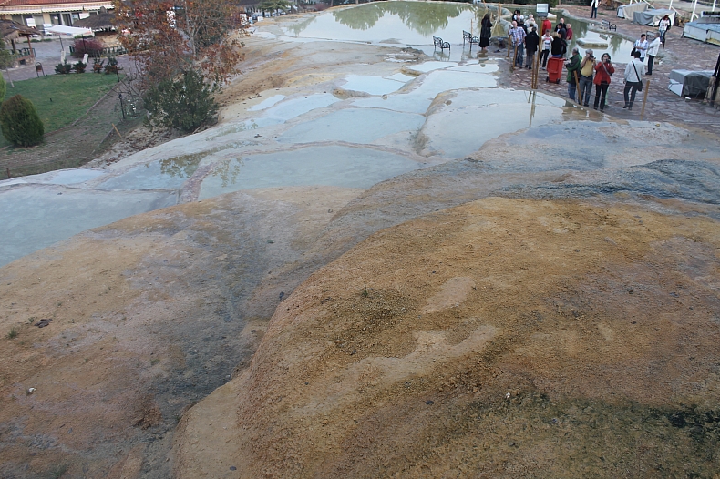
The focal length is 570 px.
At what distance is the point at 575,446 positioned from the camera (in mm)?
3198

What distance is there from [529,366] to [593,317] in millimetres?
856

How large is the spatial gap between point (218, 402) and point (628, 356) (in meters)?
2.94

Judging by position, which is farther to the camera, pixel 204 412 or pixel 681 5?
pixel 681 5

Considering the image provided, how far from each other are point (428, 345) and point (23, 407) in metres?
3.48

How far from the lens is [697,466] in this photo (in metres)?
3.00

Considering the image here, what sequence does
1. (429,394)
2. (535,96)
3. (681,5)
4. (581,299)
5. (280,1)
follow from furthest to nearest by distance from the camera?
(280,1), (681,5), (535,96), (581,299), (429,394)

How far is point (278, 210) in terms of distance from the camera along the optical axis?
8.21m

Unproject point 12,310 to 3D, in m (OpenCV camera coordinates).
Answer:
(-3.78, 0.78, 6.23)

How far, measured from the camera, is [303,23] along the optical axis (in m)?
34.7

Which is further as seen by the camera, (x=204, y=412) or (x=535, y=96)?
(x=535, y=96)

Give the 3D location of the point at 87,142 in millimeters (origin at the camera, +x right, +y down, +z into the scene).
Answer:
(-8504, -3034, 17916)

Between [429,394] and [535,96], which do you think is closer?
[429,394]

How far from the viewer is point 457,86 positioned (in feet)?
51.8

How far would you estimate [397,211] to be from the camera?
716cm

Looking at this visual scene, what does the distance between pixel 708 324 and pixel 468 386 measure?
1.96 m

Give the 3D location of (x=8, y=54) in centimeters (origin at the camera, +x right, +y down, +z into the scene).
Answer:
(-1763, -931, 2877)

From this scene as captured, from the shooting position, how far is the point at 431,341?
13.8 ft

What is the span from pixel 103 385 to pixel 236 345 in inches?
47.6

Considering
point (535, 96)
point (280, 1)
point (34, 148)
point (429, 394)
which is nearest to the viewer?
point (429, 394)

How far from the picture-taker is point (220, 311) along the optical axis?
617cm

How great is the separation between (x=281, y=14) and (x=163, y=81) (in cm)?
2914

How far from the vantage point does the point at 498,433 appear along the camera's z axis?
3332mm
